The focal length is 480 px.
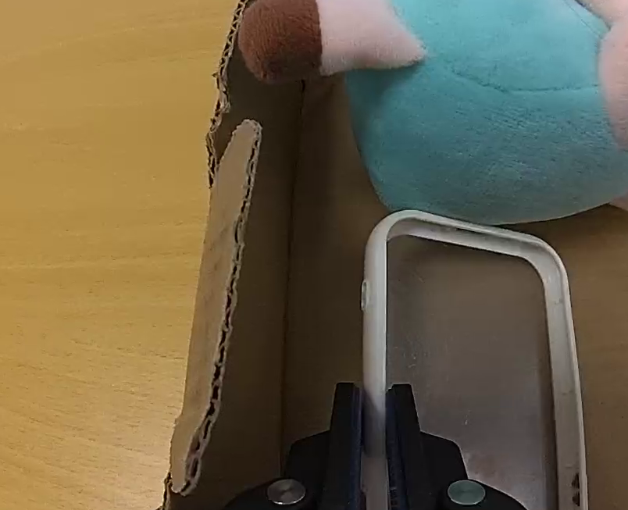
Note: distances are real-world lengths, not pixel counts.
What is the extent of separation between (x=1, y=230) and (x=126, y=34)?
14.4 cm

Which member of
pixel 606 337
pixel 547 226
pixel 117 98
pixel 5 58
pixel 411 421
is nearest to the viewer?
pixel 411 421

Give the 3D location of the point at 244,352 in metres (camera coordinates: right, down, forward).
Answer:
(-0.017, 0.024, 0.117)

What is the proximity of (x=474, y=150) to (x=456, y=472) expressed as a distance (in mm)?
80

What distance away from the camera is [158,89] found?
24.0 centimetres

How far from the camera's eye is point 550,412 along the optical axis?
0.144 m

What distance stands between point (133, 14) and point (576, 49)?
28.2 centimetres

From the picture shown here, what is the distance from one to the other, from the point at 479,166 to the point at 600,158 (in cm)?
3.5

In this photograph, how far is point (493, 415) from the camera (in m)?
0.146

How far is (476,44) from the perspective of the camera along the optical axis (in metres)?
0.105

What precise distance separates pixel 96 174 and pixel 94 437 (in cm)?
12.4

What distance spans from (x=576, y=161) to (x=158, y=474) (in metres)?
0.171

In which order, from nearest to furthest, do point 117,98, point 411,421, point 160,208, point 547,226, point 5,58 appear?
1. point 411,421
2. point 547,226
3. point 160,208
4. point 117,98
5. point 5,58

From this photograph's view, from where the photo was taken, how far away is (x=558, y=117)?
0.107 m

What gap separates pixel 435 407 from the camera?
150 mm

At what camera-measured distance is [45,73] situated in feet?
0.867

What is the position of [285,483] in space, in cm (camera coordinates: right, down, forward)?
(-0.6, 4.1, 8.0)

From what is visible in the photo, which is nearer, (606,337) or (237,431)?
(237,431)

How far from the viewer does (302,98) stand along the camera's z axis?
0.683 feet

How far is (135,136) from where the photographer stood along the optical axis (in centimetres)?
22.7

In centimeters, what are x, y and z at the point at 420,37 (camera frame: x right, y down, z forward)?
(2.5, -5.4, 10.7)

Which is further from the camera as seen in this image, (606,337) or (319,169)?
(319,169)

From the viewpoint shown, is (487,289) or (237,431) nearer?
(237,431)
